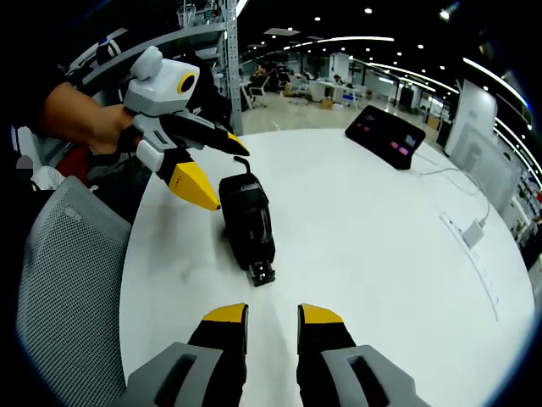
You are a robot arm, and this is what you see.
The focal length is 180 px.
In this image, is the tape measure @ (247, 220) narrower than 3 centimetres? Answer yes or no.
No
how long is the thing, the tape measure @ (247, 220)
Roughly 12 centimetres
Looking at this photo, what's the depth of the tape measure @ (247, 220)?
Roughly 17 centimetres
